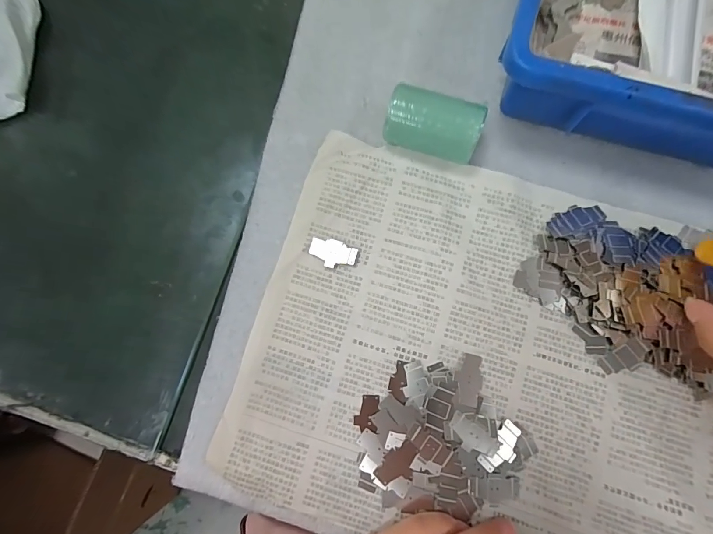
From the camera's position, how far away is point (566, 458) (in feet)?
0.73

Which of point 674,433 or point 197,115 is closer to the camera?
point 674,433

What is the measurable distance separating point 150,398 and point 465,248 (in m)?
0.25

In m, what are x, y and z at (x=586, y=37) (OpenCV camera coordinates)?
(0.181, -0.181, 0.269)

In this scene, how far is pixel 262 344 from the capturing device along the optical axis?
0.24 m

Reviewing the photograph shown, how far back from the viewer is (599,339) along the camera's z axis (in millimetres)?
233

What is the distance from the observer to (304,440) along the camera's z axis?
0.767 feet

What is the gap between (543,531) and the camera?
219 millimetres

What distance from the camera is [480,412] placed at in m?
0.23

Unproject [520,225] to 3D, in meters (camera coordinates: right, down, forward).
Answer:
(0.120, -0.031, 0.249)

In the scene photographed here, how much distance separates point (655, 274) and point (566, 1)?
214mm

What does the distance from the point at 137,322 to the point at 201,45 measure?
9.25 inches

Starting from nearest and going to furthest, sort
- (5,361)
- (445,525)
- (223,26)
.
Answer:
1. (445,525)
2. (5,361)
3. (223,26)

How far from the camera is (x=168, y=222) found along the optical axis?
262 millimetres

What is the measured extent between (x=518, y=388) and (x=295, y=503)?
0.17m

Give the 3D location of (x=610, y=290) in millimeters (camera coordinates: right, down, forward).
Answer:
(172, 16, 231)

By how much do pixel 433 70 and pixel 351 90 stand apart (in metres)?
0.07

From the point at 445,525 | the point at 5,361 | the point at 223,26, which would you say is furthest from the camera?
the point at 223,26

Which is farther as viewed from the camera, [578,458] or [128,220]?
[128,220]

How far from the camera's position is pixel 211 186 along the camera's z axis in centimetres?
26.4

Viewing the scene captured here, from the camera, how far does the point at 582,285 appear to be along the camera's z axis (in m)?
0.23

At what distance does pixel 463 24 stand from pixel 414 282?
0.711ft

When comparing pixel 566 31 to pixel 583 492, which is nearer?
pixel 583 492
